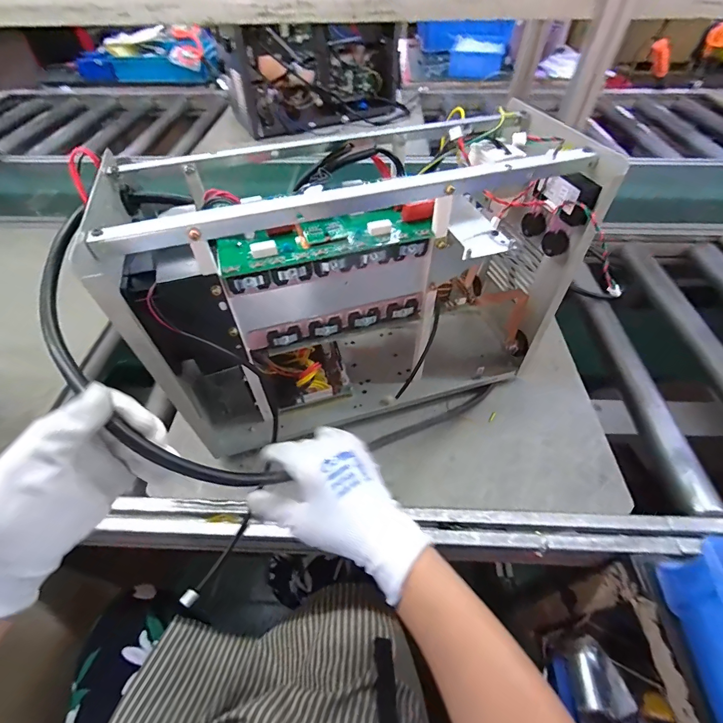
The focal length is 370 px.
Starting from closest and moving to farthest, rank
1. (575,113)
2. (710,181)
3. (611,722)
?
1. (611,722)
2. (575,113)
3. (710,181)

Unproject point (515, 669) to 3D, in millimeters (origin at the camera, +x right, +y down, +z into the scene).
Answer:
(104, 207, 250)

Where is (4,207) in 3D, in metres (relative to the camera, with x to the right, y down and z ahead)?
(-1.111, -0.479, 1.157)

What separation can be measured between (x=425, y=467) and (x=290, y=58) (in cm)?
132.1

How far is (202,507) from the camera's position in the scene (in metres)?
0.459

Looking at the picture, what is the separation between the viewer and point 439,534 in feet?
1.408

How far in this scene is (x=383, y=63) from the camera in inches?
49.84

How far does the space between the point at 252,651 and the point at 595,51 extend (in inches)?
42.05

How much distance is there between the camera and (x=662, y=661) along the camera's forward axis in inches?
14.17

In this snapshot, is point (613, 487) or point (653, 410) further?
point (653, 410)

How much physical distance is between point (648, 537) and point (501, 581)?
60.7cm

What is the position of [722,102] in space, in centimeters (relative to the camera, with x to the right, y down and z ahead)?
(144.6, -103.8, 148.7)

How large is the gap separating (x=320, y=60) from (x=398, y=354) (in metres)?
1.137

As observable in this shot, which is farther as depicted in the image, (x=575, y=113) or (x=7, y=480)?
(x=575, y=113)

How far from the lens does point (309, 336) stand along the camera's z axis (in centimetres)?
41.9

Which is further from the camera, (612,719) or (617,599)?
(612,719)

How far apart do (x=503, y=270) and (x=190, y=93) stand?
5.550 ft

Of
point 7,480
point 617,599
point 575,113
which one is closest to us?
point 7,480

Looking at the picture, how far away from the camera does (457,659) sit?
0.867ft

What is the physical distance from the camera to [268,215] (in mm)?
298

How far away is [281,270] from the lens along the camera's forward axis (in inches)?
13.42

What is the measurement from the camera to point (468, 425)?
0.514 metres

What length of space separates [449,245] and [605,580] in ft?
1.413
